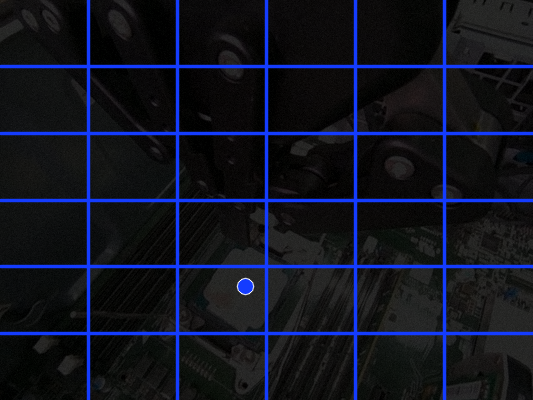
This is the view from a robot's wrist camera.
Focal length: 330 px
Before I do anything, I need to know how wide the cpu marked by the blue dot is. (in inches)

Roughly 1.7 inches

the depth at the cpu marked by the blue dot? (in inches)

Roughly 8.2 inches

